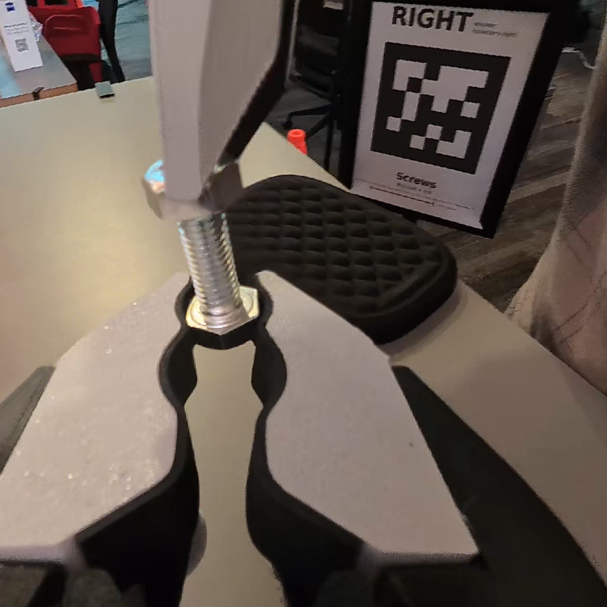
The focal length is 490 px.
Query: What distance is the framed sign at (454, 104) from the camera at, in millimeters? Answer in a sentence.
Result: In camera coordinates, the framed sign at (454, 104) has a depth of 683 mm.
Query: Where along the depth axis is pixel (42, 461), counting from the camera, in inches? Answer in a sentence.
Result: The camera is separated from pixel (42, 461) by 2.7 in.
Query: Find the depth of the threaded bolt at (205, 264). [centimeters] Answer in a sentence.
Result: The camera is separated from the threaded bolt at (205, 264) by 9.9 cm.
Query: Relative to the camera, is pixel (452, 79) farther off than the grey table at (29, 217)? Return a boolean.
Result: true
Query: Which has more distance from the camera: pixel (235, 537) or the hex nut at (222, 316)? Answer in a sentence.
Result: Seen from the camera, of the hex nut at (222, 316) and pixel (235, 537) the further one is pixel (235, 537).
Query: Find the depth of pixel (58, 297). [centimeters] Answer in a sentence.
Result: Pixel (58, 297) has a depth from the camera of 32.3 cm.
